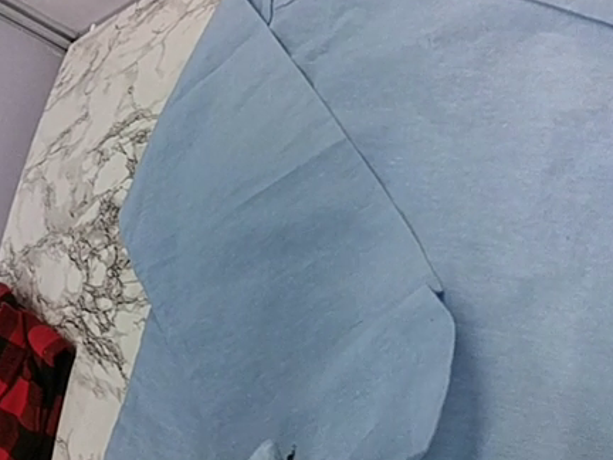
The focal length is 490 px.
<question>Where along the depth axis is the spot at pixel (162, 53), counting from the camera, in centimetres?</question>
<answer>Roughly 44.2 centimetres from the viewpoint.</answer>
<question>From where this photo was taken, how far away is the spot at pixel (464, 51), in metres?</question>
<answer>0.226 metres, roughly.</answer>
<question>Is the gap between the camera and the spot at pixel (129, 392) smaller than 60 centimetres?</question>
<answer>Yes</answer>
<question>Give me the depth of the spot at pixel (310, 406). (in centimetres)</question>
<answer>About 22.8 centimetres from the camera.</answer>
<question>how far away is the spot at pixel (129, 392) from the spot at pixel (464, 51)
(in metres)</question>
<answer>Around 0.295 metres.</answer>
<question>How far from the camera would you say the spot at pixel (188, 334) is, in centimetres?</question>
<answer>About 29.2 centimetres from the camera.</answer>
